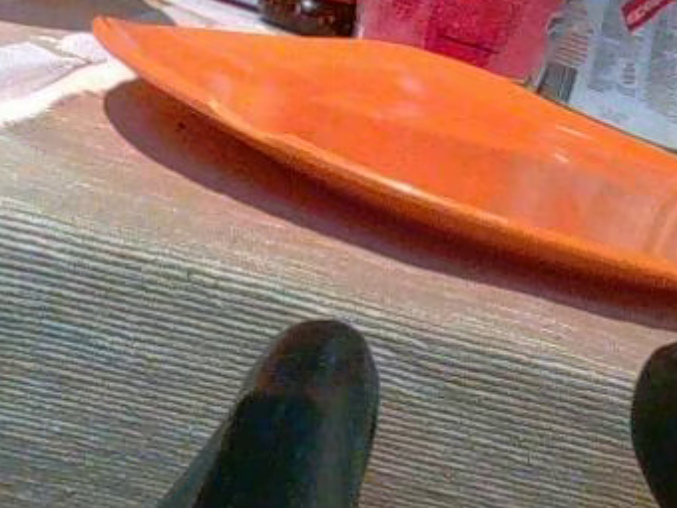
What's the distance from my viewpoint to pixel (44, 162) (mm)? 159 millimeters.
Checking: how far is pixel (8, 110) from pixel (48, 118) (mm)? 8 millimeters.
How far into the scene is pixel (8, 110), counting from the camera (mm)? 186 millimeters.
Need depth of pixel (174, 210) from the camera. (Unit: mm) 151 millimeters.
